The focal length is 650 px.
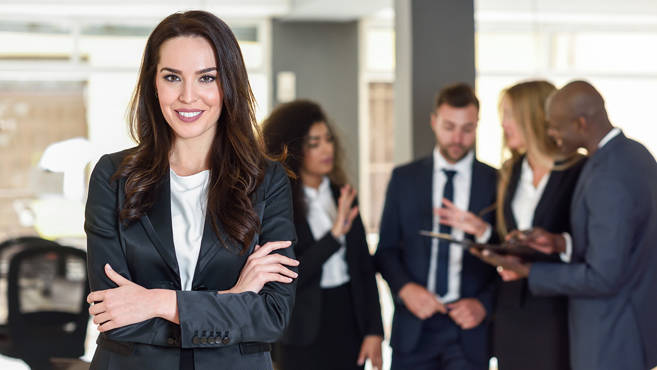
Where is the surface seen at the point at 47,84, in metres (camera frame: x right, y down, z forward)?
(-3.02, -1.08, 6.98)

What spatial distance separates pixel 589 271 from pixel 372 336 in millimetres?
1091

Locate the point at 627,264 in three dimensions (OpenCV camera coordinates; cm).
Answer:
(108, 29, 235)

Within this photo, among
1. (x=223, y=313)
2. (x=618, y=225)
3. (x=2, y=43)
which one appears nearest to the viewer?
(x=223, y=313)

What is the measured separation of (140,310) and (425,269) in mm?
1812

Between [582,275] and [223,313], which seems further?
[582,275]

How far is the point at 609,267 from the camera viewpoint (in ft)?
7.50

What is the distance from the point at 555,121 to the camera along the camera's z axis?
2576 mm

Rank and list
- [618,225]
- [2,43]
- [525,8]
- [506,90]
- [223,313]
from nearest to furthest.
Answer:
[223,313], [618,225], [506,90], [525,8], [2,43]

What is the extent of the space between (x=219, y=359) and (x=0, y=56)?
6.38 m

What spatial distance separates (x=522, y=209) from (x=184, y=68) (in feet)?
5.95

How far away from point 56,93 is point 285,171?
5979mm

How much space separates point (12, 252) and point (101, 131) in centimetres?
161

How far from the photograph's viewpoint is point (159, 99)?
5.58 ft

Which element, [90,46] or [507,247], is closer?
[507,247]

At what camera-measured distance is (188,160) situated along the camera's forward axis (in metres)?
1.77

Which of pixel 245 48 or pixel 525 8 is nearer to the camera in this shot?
pixel 525 8

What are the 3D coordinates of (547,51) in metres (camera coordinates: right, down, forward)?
(1.57, -0.95, 4.65)

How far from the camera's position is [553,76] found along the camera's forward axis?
4309 mm

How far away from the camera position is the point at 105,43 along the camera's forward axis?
23.0 ft

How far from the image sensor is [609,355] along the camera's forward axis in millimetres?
2330

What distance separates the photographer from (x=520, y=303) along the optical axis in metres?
2.72

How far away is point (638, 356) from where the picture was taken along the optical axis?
232 cm
